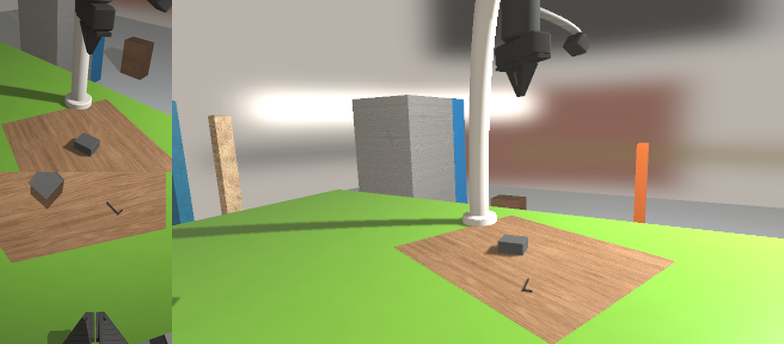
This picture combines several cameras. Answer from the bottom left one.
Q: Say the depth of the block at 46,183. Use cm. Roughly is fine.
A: 33 cm
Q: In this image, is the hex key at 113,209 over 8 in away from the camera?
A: yes
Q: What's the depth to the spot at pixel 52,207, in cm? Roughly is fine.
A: 39 cm
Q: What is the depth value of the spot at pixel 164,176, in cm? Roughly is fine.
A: 34 cm
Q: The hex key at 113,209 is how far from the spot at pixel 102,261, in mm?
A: 155 mm
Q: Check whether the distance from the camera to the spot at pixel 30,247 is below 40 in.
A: yes
